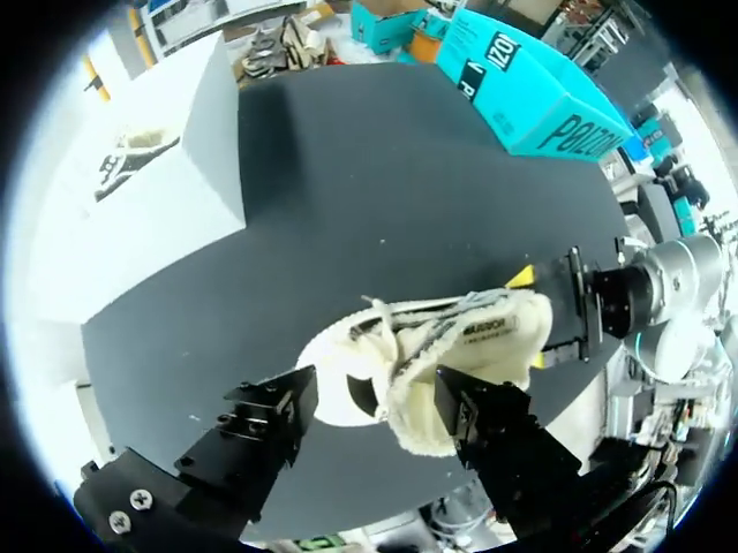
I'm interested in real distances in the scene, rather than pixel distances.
| distance between the point at (301, 167) and the point at (526, 252) | 305 mm |
| which farther the point at (533, 224) or the point at (235, 239) | the point at (533, 224) |
| the point at (275, 139) to the point at (533, 224) dist | 373 mm |
| distance camera to the point at (301, 167) | 251 mm |
